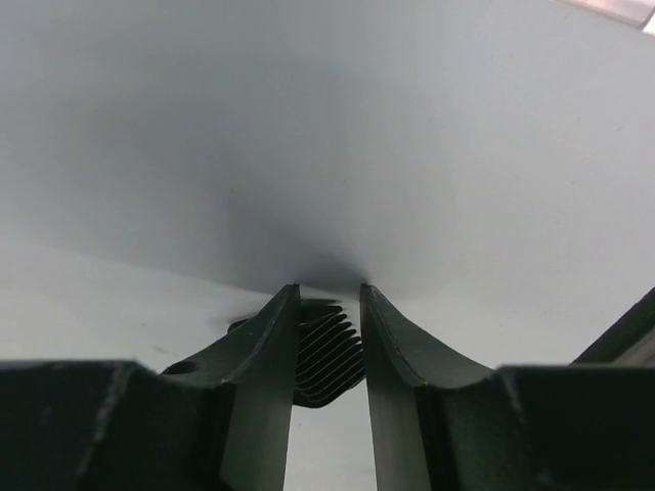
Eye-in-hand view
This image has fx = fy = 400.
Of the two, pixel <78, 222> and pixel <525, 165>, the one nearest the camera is pixel <525, 165>.
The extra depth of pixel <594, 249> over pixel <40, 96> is 0.02m.
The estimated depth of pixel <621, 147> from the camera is 0.11m.
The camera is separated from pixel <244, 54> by 0.10m.
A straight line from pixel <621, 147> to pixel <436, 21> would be 0.06m long.
